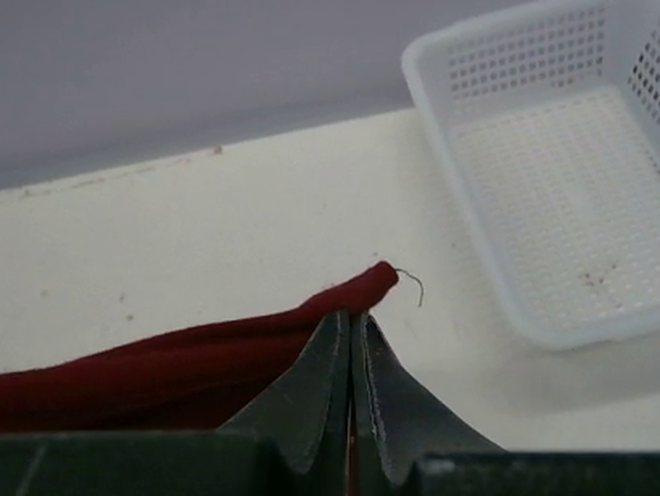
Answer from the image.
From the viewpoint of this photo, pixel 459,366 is 53 cm away.
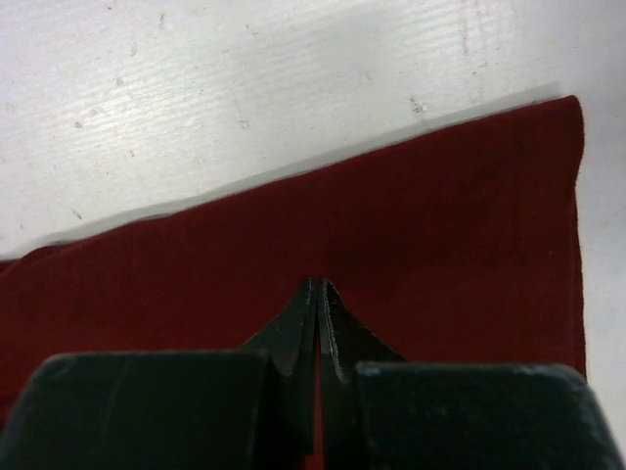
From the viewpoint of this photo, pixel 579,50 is 13 cm away.
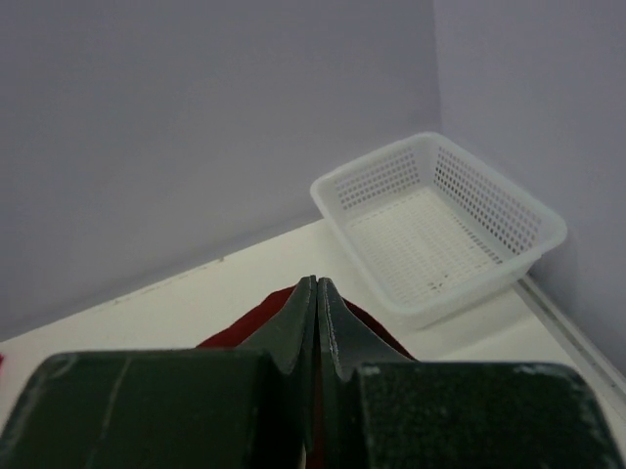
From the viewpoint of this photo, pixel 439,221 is 69 cm away.
